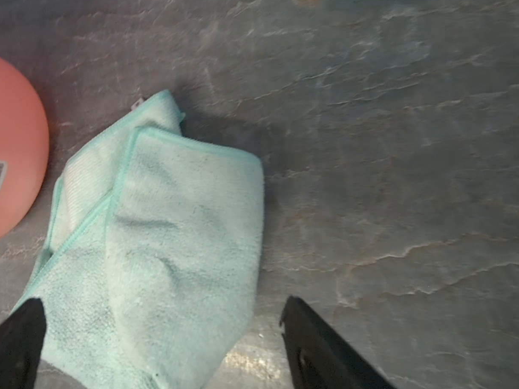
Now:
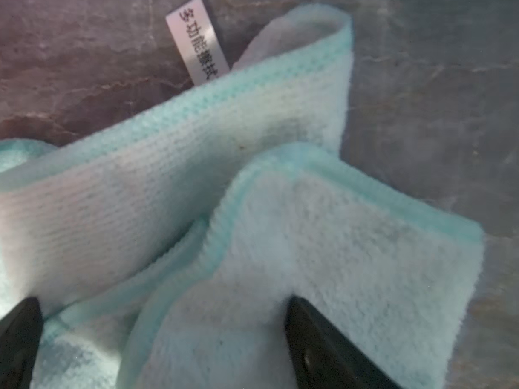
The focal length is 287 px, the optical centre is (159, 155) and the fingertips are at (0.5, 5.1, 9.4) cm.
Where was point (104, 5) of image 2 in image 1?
[110, 109]
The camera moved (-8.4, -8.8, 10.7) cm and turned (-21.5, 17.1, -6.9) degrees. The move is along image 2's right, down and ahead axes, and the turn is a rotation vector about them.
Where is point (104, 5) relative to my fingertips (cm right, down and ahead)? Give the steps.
Match in image 1: (110, 109)
Lens distortion: small
Without the rotation = (110, 109) rotated by (21.5, -17.1, 6.9) degrees = (12, -42)
Shift in x = 12 - 104 = -92 px
Pixels from centre = 12 - 159 = -147 px
Depth = (focal length * move right - pixels from centre * move ahead) / shift = (287 * (-8.4) - (-147) * 10.7) / (-92) = (-2410.8 - (-1572.9)) / (-92) = -837.9 / (-92) = 9.1 cm
Right of the camera ≈ -1.8 cm
Down from the camera ≈ -4.4 cm
From the fingertips = (right, down, depth) - fingertips = (-1.8, -4.4, 9.1) - (0.5, 5.1, 9.4) = (-2.3, -9.5, -0.3) cm
Between the fingers? no
